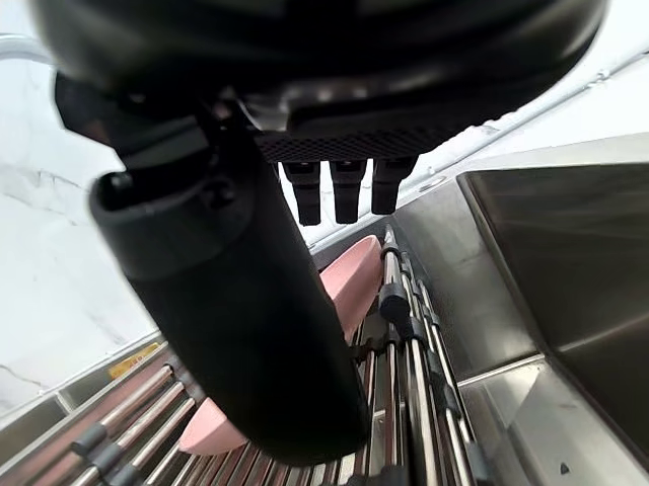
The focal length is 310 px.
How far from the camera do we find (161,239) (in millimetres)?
50

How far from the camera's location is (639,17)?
0.34 meters

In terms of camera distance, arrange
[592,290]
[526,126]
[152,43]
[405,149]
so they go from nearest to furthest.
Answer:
1. [152,43]
2. [405,149]
3. [592,290]
4. [526,126]

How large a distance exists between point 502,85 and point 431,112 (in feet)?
0.04

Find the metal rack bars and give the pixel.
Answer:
(412, 354)

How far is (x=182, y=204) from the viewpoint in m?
0.05

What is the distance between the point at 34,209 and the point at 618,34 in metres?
0.93

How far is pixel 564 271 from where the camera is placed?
0.19 m

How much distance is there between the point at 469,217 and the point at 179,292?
0.26 metres

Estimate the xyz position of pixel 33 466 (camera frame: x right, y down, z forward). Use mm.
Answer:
(-186, 137, 185)

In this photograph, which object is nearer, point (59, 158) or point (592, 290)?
point (592, 290)

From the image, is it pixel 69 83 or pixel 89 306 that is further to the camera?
pixel 89 306

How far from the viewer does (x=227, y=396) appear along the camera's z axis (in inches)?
2.39

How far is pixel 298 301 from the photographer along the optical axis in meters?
0.06

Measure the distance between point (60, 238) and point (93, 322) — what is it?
0.17 meters

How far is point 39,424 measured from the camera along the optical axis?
1.569ft

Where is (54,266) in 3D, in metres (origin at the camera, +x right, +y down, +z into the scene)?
(-0.530, 0.037, 0.587)

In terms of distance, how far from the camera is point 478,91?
52 millimetres
